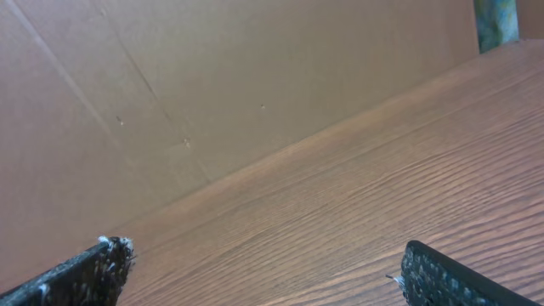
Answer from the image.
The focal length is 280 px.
Please report the distance between the lens and point (x=276, y=57).
A. 0.859 metres B. 0.374 metres C. 0.567 metres
Answer:
C
point (x=135, y=270) further than 1 metre from cam
A. Yes B. No
Answer:
B
What's the depth to point (x=109, y=223)?
A. 0.693 metres B. 0.336 metres C. 0.994 metres D. 0.482 metres
Answer:
A
Estimate depth: point (x=513, y=87).
A. 0.214 metres B. 0.431 metres
Answer:
B
How far away does point (x=543, y=88) sit from the point where this was shot?
A. 0.805 metres B. 0.566 metres C. 0.398 metres
Answer:
C
